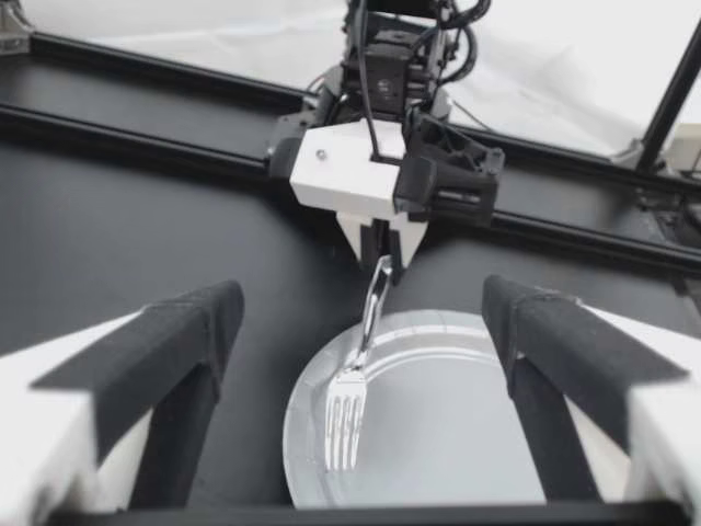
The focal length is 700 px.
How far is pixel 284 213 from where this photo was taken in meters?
0.622

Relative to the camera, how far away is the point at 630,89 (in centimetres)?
85.2

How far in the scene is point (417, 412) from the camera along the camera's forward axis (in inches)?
18.35

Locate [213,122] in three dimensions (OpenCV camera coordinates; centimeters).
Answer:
(-16.5, -14.2, 72.4)

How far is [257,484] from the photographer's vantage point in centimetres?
40.2

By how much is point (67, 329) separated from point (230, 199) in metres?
0.200

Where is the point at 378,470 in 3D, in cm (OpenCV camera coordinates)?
(0.4, 12.8, 42.3)

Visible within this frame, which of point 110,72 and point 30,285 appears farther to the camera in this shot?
point 110,72

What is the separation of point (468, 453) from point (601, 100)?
0.581 metres

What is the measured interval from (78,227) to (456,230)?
1.075ft

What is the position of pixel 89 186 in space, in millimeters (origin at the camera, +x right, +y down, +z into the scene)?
(-241, -62, 595)

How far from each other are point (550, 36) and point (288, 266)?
503 millimetres

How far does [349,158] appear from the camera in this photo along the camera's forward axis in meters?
0.409

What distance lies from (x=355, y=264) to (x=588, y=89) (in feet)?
1.520

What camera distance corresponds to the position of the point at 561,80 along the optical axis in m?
0.887

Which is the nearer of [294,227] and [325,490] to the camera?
[325,490]

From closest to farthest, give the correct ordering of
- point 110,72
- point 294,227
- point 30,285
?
point 30,285, point 294,227, point 110,72

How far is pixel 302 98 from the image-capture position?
78.8 centimetres

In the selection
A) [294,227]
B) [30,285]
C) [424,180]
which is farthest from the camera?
[294,227]

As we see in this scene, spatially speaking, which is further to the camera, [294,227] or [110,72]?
[110,72]

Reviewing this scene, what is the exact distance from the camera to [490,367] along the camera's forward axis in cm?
51.5

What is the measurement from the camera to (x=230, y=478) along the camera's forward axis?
0.401 metres

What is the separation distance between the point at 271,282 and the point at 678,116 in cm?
51.4
